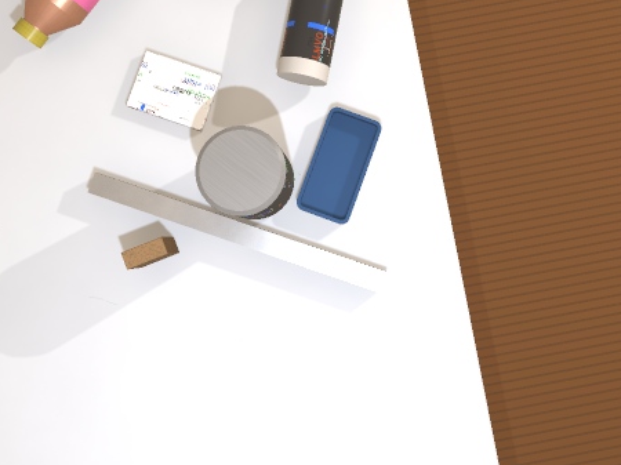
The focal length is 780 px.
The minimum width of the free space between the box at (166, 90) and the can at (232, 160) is 32 millimetres.
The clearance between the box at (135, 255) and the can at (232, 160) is 56 millimetres.
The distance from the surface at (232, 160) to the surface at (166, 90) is 149 millimetres.
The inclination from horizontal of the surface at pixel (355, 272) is 1°.
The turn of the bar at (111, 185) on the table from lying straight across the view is 19°.
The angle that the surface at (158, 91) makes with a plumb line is 90°.
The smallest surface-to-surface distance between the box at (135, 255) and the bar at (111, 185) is 14 millimetres.
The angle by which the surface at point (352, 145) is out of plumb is 90°.
